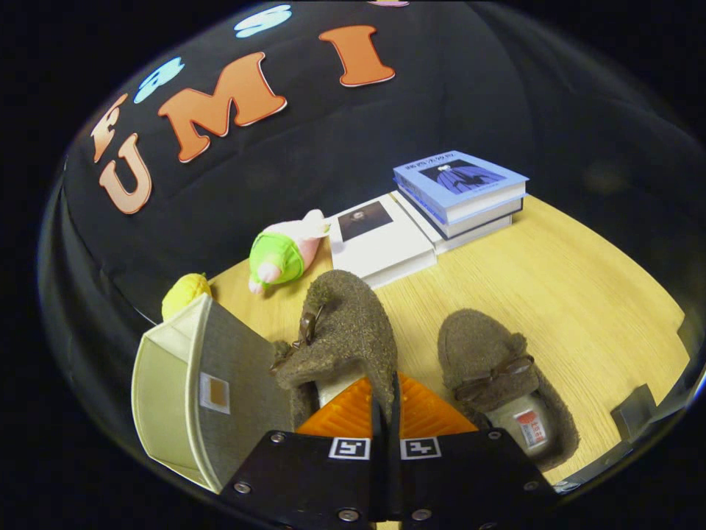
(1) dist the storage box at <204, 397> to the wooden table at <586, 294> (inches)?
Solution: 17.3 inches
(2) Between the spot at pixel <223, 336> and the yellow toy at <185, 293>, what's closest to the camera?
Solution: the spot at pixel <223, 336>
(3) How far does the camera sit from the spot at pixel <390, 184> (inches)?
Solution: 27.7 inches
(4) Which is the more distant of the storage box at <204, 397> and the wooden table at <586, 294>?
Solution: the wooden table
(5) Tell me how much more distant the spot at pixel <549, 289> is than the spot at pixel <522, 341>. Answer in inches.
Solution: 3.3 inches
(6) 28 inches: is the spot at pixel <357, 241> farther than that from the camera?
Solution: nope
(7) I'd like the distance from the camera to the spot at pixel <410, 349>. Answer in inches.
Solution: 10.4 inches
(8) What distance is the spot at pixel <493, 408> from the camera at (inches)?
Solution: 4.8 inches
